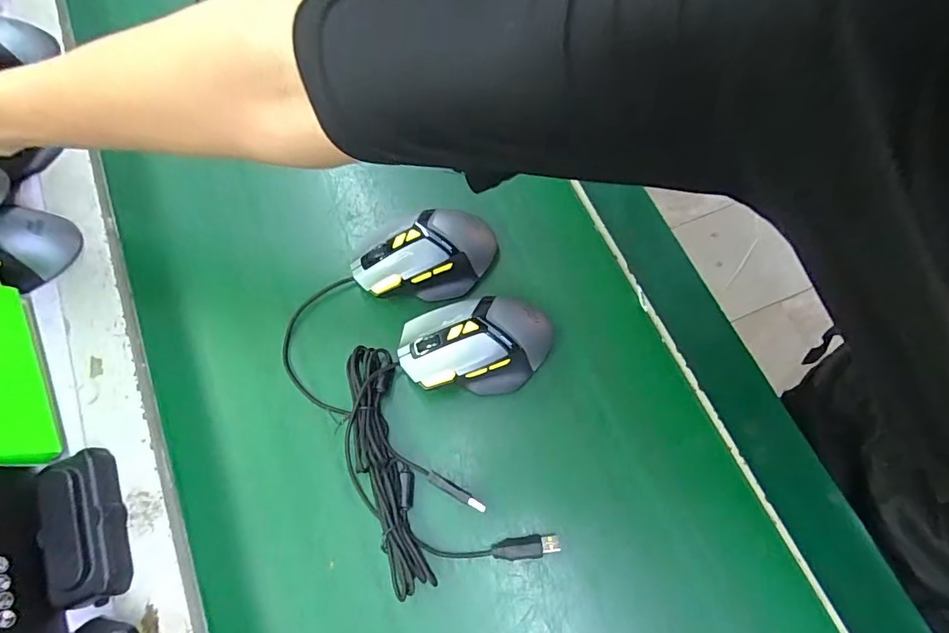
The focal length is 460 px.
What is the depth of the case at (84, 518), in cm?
33.5
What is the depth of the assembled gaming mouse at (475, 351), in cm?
36.0
